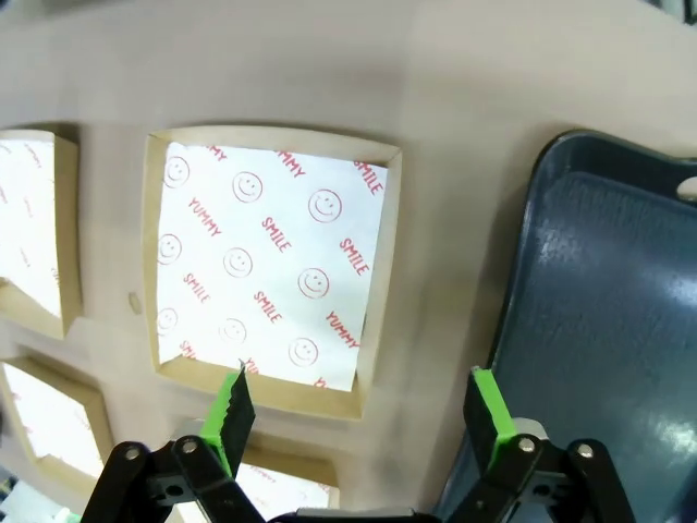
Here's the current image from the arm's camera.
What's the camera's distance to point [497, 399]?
~4.3 in
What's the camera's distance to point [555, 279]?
~7.8 in
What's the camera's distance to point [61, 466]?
~11.8 in
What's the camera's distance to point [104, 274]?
~9.2 in
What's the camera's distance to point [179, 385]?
~9.9 in
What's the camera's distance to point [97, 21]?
~7.3 in
